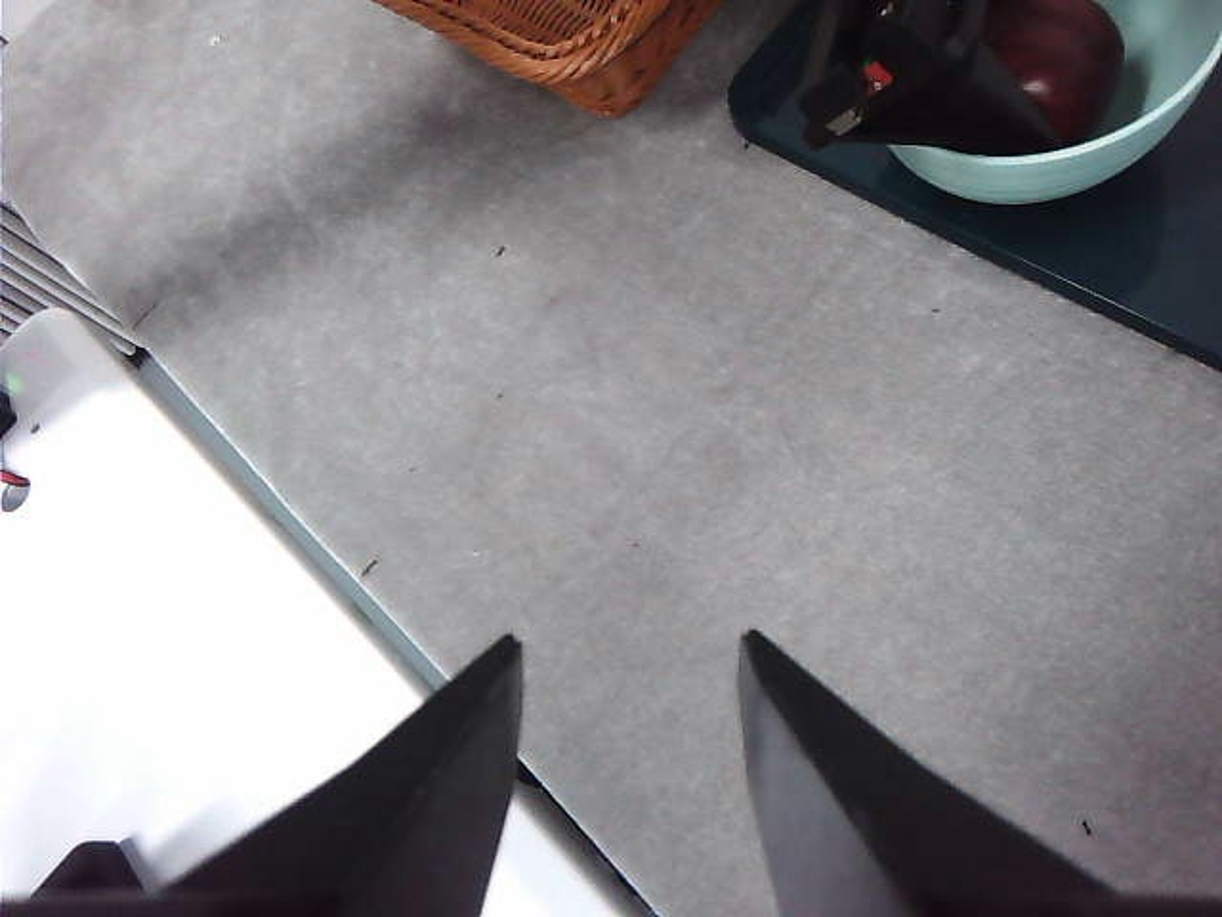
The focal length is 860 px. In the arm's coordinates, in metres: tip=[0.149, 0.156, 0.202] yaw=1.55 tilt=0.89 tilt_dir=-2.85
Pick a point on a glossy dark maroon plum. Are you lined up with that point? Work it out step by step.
Glossy dark maroon plum: pixel (1062, 46)
Spot straight below the gripper: (824, 789)
Gap right in the picture ≈ 0.108 m
Gap up in the picture ≈ 0.223 m
Picture right, in the arm's axes = (cos(yaw), sin(yaw)) = (cos(1.55), sin(1.55)) = (0.021, 1.000)
Picture up, in the arm's axes = (-sin(yaw), cos(yaw)) = (-1.000, 0.021)
Move = gap right · picture right + gap up · picture up = 0.108 · (0.021, 1.000) + 0.223 · (-1.000, 0.021) = (-0.221, 0.113) m
New position = tip + move = (0.149, 0.156) + (-0.221, 0.113) = (-0.072, 0.269) m
Length of the move = √((-0.221)² + 0.113²) = 0.248 m
Lined up (within 0.02 m)? 0.248 ≥ 0.02, so no
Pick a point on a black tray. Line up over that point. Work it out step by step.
Black tray: pixel (1131, 247)
Spot straight below the gripper: (824, 789)
Gap right in the picture ≈ 0.125 m
Gap up in the picture ≈ 0.178 m
Picture right, in the arm's axes = (cos(yaw), sin(yaw)) = (cos(1.55), sin(1.55)) = (0.021, 1.000)
Picture up, in the arm's axes = (-sin(yaw), cos(yaw)) = (-1.000, 0.021)
Move = gap right · picture right + gap up · picture up = 0.125 · (0.021, 1.000) + 0.178 · (-1.000, 0.021) = (-0.175, 0.129) m
New position = tip + move = (0.149, 0.156) + (-0.175, 0.129) = (-0.026, 0.285) m
Length of the move = √((-0.175)² + 0.129²) = 0.217 m
Lined up before moving (within 0.02 m)? 0.217 ≥ 0.02, so no
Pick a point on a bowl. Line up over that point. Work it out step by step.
Bowl: pixel (1173, 37)
Spot straight below the gripper: (824, 789)
Gap right in the picture ≈ 0.150 m
Gap up in the picture ≈ 0.240 m
Picture right, in the arm's axes = (cos(yaw), sin(yaw)) = (cos(1.55), sin(1.55)) = (0.021, 1.000)
Picture up, in the arm's axes = (-sin(yaw), cos(yaw)) = (-1.000, 0.021)
Move = gap right · picture right + gap up · picture up = 0.150 · (0.021, 1.000) + 0.240 · (-1.000, 0.021) = (-0.237, 0.155) m
New position = tip + move = (0.149, 0.156) + (-0.237, 0.155) = (-0.088, 0.311) m
Length of the move = √((-0.237)² + 0.155²) = 0.283 m
Lined up before moving (within 0.02 m)? 0.283 ≥ 0.02, so no
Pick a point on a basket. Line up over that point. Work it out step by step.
Basket: pixel (600, 52)
Spot straight below the gripper: (824, 789)
Gap right in the picture ≈ -0.053 m
Gap up in the picture ≈ 0.270 m
Picture right, in the arm's axes = (cos(yaw), sin(yaw)) = (cos(1.55), sin(1.55)) = (0.021, 1.000)
Picture up, in the arm's axes = (-sin(yaw), cos(yaw)) = (-1.000, 0.021)
Move = gap right · picture right + gap up · picture up = -0.053 · (0.021, 1.000) + 0.270 · (-1.000, 0.021) = (-0.271, -0.047) m
New position = tip + move = (0.149, 0.156) + (-0.271, -0.047) = (-0.122, 0.109) m
Length of the move = √((-0.271)² + (-0.047)²) = 0.275 m
Lined up before moving (within 0.02 m)? 0.275 ≥ 0.02, so no
